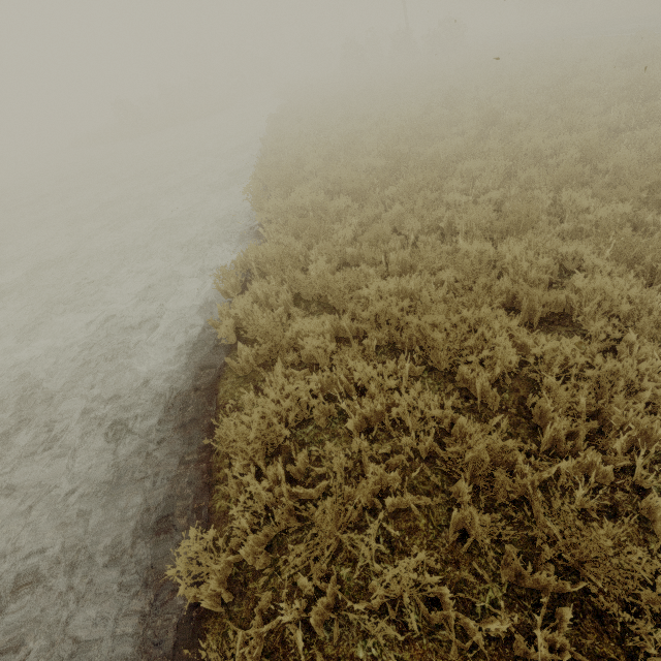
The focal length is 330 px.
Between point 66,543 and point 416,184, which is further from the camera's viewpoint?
point 416,184

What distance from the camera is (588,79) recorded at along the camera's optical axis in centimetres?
1110

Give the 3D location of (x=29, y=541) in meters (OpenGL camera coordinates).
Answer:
(-2.95, -2.07, -3.24)

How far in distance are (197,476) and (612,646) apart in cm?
335

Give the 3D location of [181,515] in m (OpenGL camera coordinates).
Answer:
(-1.39, -1.73, -3.08)

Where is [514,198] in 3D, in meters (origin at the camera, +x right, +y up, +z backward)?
(3.15, 2.25, -5.64)

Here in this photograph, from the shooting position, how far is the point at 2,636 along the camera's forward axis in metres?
2.69

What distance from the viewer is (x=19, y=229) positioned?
12.6 meters

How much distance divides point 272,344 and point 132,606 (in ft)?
8.61

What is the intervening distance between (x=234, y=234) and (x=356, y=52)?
1281 inches

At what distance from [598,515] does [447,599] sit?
135 cm

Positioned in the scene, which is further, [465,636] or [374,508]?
[374,508]

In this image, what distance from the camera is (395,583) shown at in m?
2.17

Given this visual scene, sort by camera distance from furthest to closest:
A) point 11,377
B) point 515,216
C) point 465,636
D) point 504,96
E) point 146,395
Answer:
point 504,96, point 11,377, point 515,216, point 146,395, point 465,636

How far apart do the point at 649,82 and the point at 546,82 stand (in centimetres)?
365

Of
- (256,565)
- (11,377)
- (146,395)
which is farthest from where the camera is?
(11,377)

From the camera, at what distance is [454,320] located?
365 centimetres

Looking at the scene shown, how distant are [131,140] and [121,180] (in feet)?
52.5

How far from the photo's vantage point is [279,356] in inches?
166

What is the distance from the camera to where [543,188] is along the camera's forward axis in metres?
5.57

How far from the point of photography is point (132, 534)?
3.08 meters

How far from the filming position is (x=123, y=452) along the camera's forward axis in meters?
3.83
